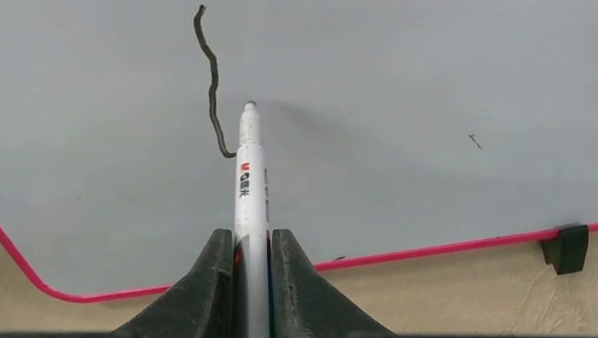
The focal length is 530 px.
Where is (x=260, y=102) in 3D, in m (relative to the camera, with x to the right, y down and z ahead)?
(-0.016, -0.027, 0.212)

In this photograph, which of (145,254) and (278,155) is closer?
(278,155)

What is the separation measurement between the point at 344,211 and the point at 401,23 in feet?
0.312

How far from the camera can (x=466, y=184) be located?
247mm

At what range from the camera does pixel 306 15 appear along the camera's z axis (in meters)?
0.190

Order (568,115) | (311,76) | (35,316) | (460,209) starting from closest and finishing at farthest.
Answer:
(311,76) → (568,115) → (460,209) → (35,316)

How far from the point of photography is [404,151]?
232 millimetres

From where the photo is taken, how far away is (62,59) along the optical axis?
193mm

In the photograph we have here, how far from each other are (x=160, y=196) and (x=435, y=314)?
0.165 meters

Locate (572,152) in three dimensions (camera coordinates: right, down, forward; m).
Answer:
(0.119, -0.007, 0.239)

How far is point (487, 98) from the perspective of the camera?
0.218 meters

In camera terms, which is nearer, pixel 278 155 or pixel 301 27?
pixel 301 27

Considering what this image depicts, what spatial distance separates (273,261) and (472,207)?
0.167 metres

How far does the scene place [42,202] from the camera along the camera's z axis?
23.8 centimetres

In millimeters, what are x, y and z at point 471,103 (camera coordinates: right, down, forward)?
(69, -26, 219)

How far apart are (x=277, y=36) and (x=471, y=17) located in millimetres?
70

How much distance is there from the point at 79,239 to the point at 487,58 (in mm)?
204

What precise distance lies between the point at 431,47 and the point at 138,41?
0.109 meters

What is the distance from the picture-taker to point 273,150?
227 millimetres

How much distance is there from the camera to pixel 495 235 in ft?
0.887

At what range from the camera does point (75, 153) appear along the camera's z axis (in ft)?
0.725

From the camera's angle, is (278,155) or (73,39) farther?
(278,155)

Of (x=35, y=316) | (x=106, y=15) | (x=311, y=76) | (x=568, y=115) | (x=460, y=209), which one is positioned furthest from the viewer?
(x=35, y=316)
